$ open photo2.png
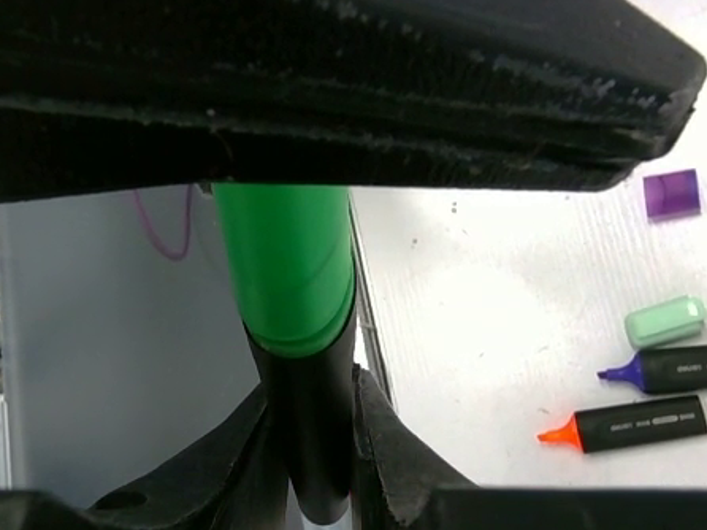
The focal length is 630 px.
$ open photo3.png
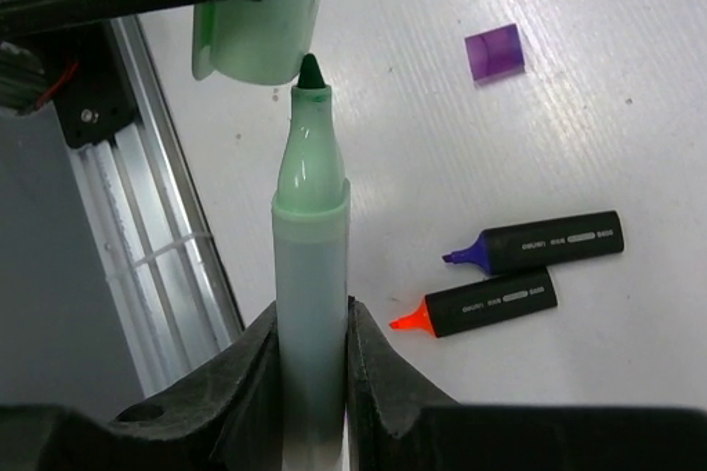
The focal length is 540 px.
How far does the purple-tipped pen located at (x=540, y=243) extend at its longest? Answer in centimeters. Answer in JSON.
{"result_cm": 9.8}

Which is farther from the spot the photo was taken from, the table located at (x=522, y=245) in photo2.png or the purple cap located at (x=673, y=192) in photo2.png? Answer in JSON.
{"result": "table"}

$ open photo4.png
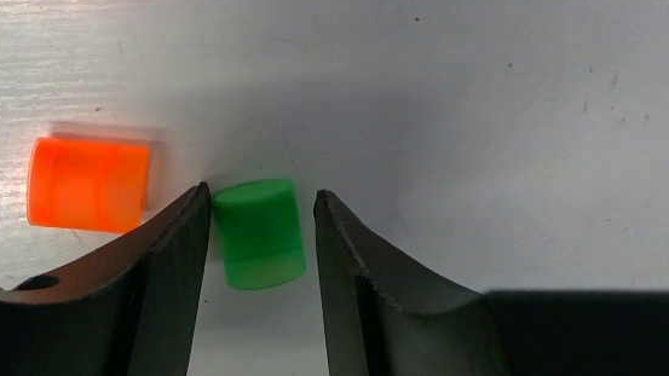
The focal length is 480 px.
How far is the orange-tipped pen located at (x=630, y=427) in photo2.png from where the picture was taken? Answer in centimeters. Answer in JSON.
{"result_cm": 38.4}

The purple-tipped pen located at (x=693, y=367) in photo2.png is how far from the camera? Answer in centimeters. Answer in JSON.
{"result_cm": 36.9}

